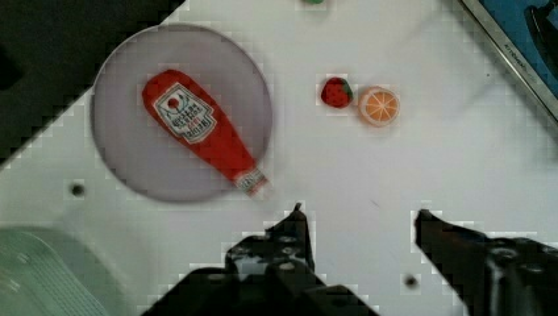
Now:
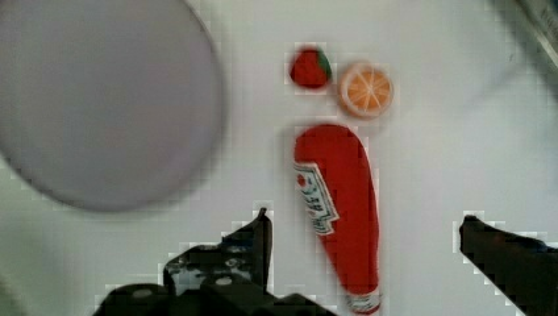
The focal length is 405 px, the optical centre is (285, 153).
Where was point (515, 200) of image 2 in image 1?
[406, 159]
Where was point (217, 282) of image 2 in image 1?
on the gripper
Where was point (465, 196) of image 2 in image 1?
[371, 158]
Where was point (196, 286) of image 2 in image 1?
on the gripper
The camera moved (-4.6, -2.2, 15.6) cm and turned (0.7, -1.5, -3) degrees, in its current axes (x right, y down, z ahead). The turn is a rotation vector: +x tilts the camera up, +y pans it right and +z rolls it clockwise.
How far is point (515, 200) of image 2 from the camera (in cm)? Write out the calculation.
Match in image 1: (406, 159)
Lens distortion: small
With the camera's turn undone = (406, 159) rotated by (-0.7, 1.5, 3) degrees = (417, 171)
Shift in x = 417 − 515 = -98 px
Pixels from centre = 417 − 285 = 132 px
Depth = (focal length × move right − pixels from centre × move ahead) / shift = (405 × (-4.6) − 132 × 15.6) / (-98) = (-1863 − 2059.2) / (-98) = -3922.2 / (-98) = 40.0 cm
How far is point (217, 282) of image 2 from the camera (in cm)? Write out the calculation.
Match in image 1: it moves with the camera, so can't triangulate
Depth by eye ≈ 9.9 cm
